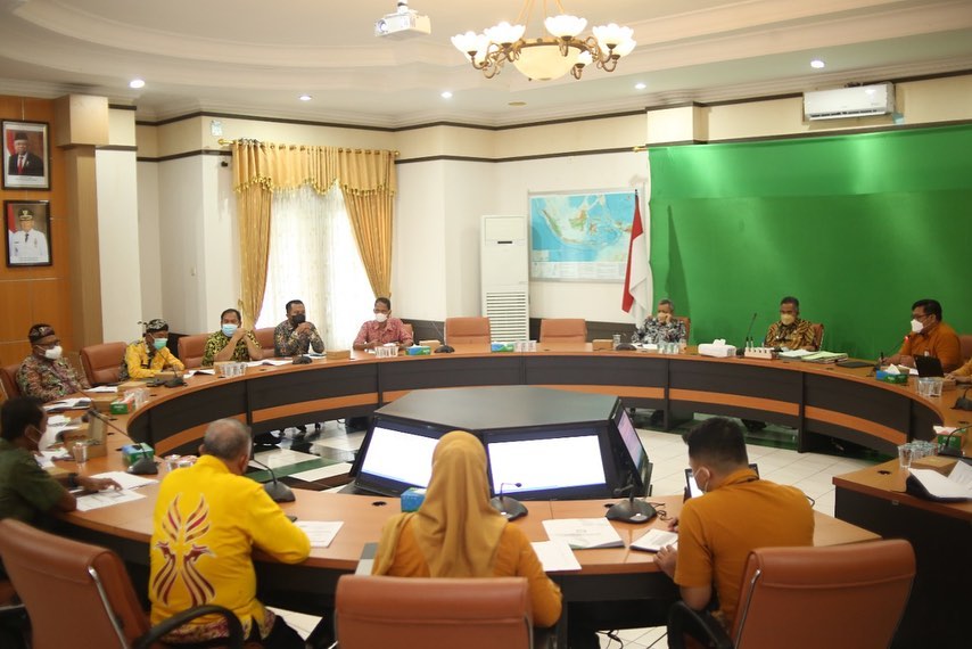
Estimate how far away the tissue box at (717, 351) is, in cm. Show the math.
Edges: (697, 348), (736, 352)
Physical size across the line of sight: about 31.8 cm
Size in the image = sqrt((736 - 697)^2 + (352 - 348)^2) = 39 px
Focal length: about 840 px
Distance = focal length * physical size / size in the image = 840 * 31.8 / 39 = 684.9 cm
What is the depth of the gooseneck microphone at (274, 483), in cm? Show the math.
Edges: (250, 459), (292, 502)
Physical size across the line of sight: about 24.3 cm
Size in the image = sqrt((292 - 250)^2 + (502 - 459)^2) = 60 px
Distance = focal length * physical size / size in the image = 840 * 24.3 / 60 = 340.2 cm
